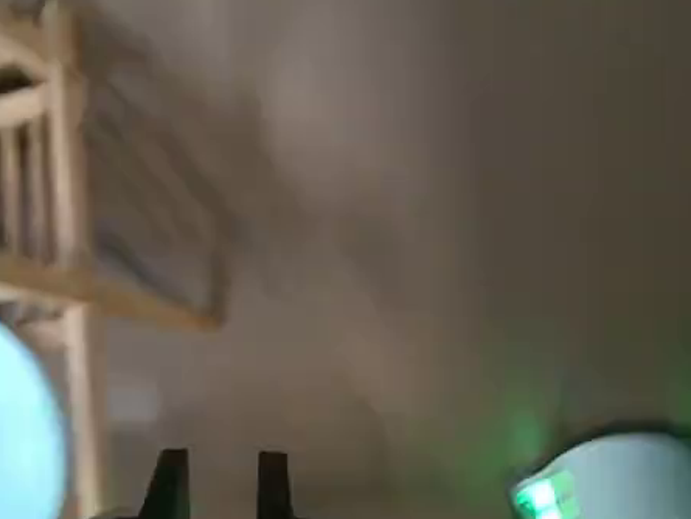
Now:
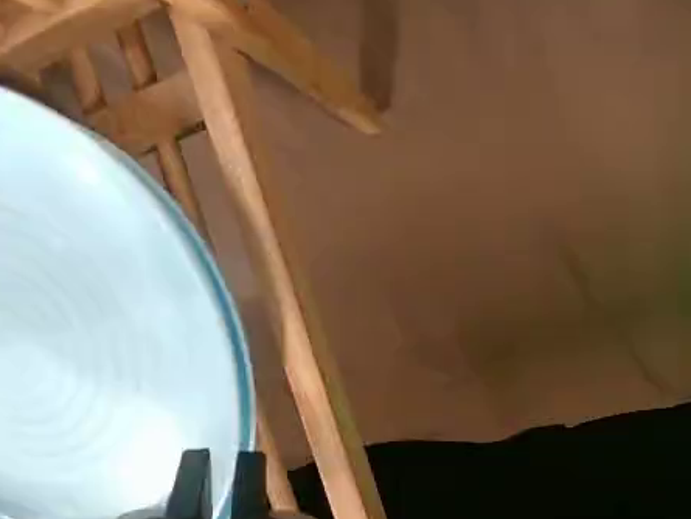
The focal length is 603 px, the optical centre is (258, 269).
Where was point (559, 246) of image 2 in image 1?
[339, 432]
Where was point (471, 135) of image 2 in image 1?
[276, 351]
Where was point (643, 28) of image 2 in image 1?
[372, 315]
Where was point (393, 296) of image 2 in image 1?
[227, 443]
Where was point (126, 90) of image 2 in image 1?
[39, 319]
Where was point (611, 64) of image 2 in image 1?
[356, 329]
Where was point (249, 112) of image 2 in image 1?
[92, 349]
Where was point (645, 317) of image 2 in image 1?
[404, 495]
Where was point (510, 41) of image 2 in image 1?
[296, 304]
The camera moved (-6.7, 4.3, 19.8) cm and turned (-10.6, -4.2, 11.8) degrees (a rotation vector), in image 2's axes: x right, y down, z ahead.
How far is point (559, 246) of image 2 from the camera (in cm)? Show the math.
Same point in image 1: (339, 432)
Lens distortion: small
Corrected for the turn = (339, 432) rotated by (10.6, 4.2, -11.8) degrees = (401, 295)
Parallax in x = 401 - 559 = -158 px
Pixels from centre = 401 - 258 = 143 px
Depth = (focal length · move right - pixels from centre · move ahead) / parallax = (603 · (-6.7) - 143 · 19.8) / (-158) = (-4040.1 - 2831.4) / (-158) = -6871.5 / (-158) = 43.5 cm
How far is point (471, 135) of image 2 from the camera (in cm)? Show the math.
Same point in image 1: (276, 351)
Lens distortion: small
Corrected for the turn = (276, 351) rotated by (10.6, 4.2, -11.8) degrees = (325, 230)
Parallax in x = 325 - 471 = -146 px
Pixels from centre = 325 - 258 = 67 px
Depth = (focal length · move right - pixels from centre · move ahead) / parallax = (603 · (-6.7) - 67 · 19.8) / (-146) = (-4040.1 - 1326.6) / (-146) = -5366.7 / (-146) = 36.8 cm
